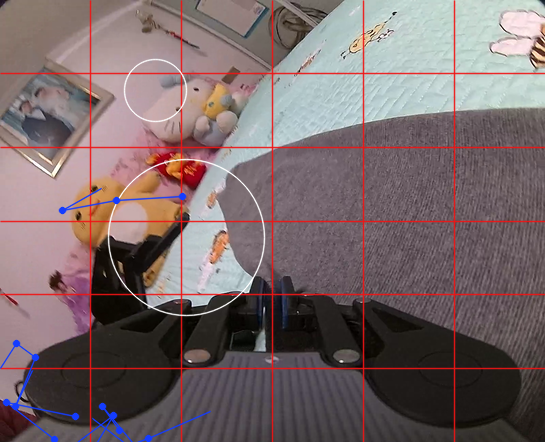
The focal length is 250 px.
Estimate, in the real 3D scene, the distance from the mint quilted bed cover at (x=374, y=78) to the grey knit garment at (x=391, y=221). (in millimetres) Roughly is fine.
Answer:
200 mm
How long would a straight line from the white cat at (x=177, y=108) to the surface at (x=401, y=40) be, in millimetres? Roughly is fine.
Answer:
1310 mm
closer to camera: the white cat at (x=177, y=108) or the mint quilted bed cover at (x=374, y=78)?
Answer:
The mint quilted bed cover
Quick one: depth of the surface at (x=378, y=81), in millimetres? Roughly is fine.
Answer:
226 mm
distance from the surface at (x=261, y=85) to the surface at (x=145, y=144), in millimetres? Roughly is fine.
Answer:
779 mm
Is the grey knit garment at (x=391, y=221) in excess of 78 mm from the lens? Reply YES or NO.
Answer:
YES
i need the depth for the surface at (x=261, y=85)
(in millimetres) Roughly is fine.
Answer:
1324 mm
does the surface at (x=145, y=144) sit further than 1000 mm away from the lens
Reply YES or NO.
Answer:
YES
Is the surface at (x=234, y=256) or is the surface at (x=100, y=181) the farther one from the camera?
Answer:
The surface at (x=100, y=181)
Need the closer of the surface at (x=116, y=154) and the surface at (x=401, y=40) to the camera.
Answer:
The surface at (x=401, y=40)
